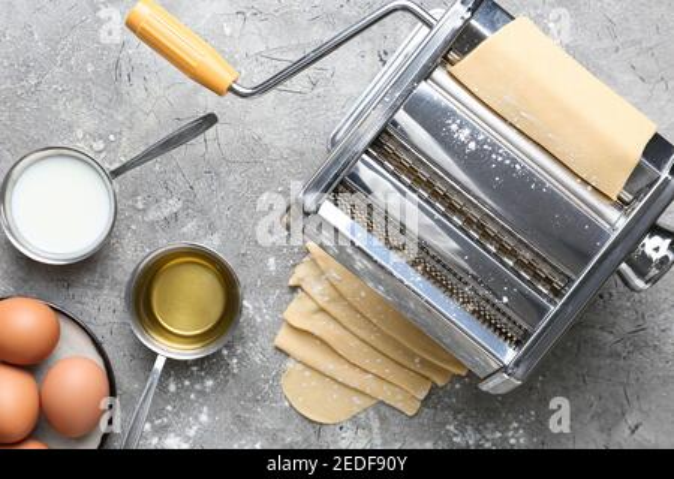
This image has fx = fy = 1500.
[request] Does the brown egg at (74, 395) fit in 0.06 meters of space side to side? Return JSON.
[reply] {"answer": true}
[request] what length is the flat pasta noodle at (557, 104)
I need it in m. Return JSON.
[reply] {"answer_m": 0.125}
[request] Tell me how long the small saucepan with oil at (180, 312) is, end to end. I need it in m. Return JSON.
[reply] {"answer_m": 0.157}
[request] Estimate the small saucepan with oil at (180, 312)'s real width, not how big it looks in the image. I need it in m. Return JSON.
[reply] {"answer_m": 0.082}
